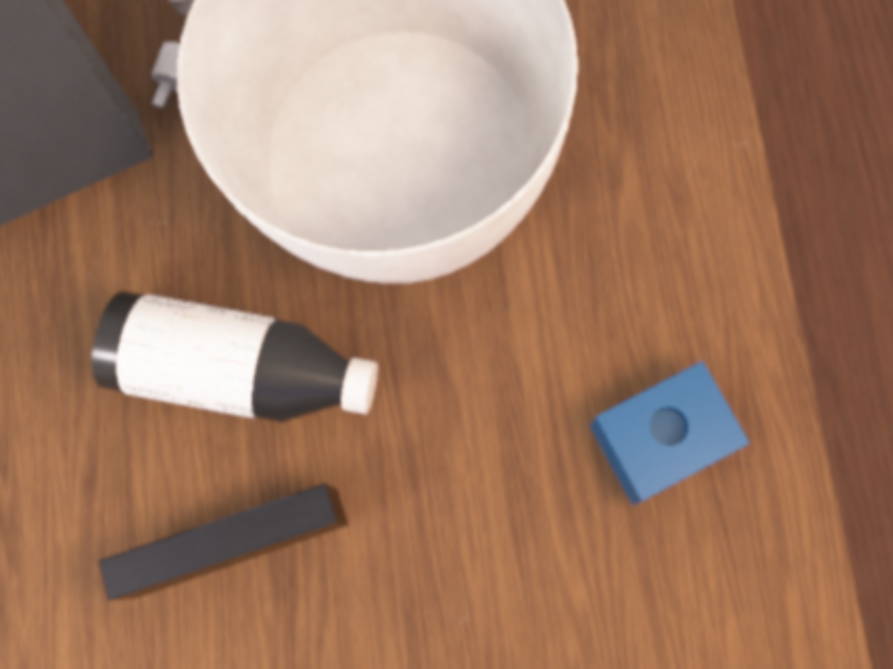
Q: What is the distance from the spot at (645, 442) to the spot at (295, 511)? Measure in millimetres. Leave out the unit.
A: 195
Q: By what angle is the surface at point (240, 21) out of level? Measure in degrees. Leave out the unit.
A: 84
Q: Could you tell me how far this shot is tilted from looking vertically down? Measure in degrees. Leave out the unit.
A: 12
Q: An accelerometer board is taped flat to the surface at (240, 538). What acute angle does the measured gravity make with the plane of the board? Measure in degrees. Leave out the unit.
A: 89
